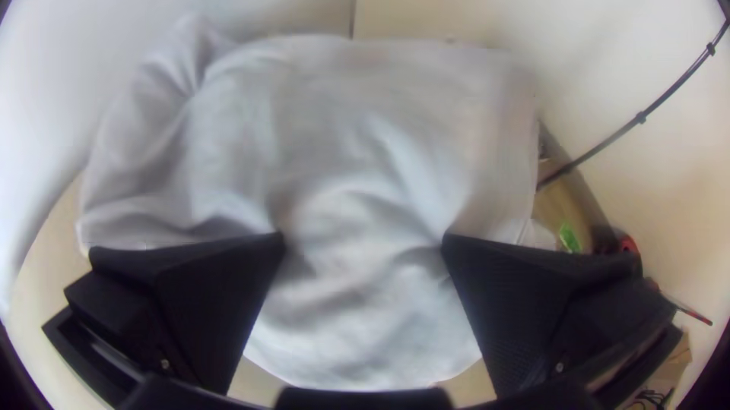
Along the viewing direction, how far away is the surface at (328, 184)? Reply in plain English.
Around 4.5 in.

The surface at (385, 181) or the surface at (228, 270), farther from camera? Reply in plain English.
The surface at (385, 181), it's more distant.

The surface at (361, 227) from the surface at (250, 292), distance? Reply in plain English.
Around 2.1 in.

If I'm looking through this camera, how far away is the surface at (412, 256)? Reply in plain English.
4.2 in or so.

In terms of depth, which comes first from the camera: the surface at (361, 227) or the surface at (250, 292)? Reply in plain English.
Closer: the surface at (250, 292)

Can you measure the surface at (385, 181) to the surface at (328, 184)? Reply in plain English.
Just about 1.0 in.

